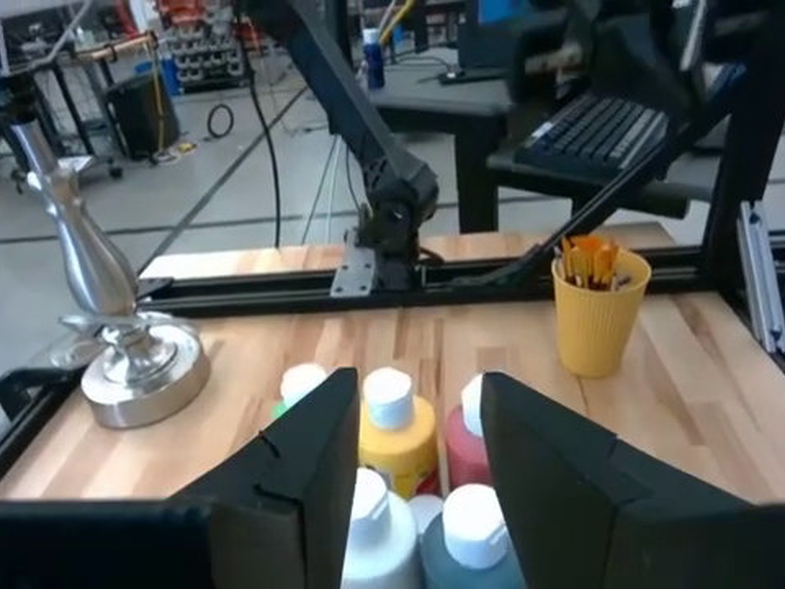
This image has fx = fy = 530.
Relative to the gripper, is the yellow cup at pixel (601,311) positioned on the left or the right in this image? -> Right.
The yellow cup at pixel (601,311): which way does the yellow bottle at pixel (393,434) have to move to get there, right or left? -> Right.
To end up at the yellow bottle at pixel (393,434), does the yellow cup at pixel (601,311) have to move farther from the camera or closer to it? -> Closer.
